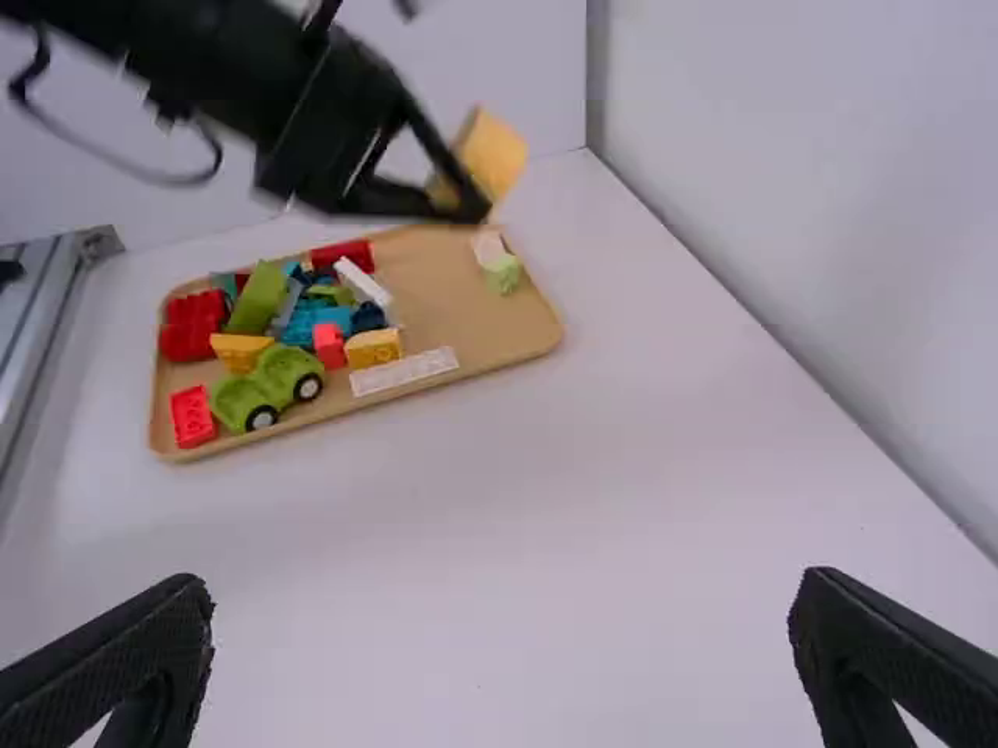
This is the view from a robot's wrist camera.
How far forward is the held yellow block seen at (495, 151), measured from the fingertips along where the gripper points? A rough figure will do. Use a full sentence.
The approach depth from the fingertips to the held yellow block seen at (495, 151) is about 24 cm.
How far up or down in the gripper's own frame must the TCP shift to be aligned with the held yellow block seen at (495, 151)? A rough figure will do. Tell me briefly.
Shift 4 cm up.
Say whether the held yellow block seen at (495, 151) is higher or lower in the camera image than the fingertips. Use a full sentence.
In the camera image, the held yellow block seen at (495, 151) appears higher than the fingertips.
